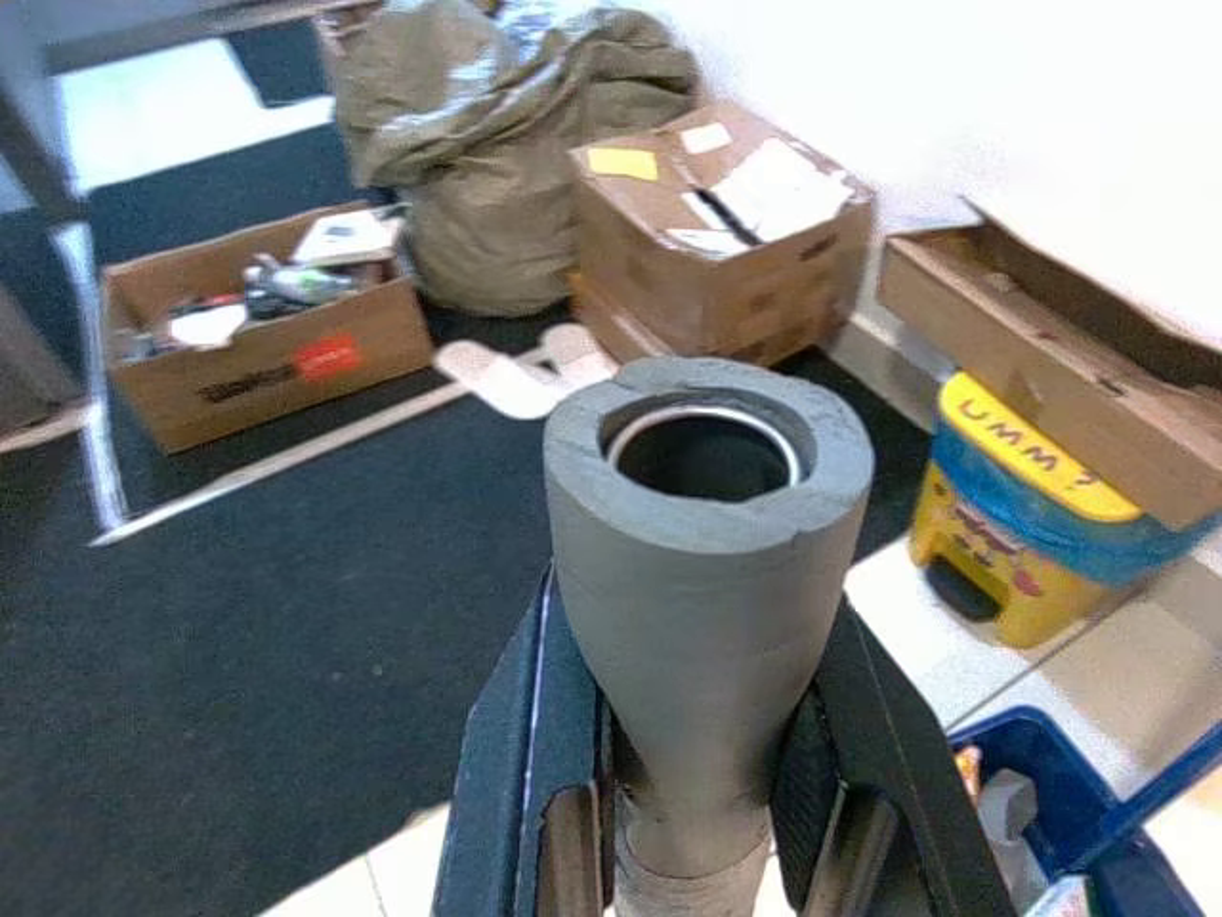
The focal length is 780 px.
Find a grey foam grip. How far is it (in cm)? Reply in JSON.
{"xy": [701, 600], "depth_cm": 6.0}
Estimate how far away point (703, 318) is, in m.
1.010
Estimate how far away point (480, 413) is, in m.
1.207
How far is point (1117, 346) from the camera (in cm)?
76.3
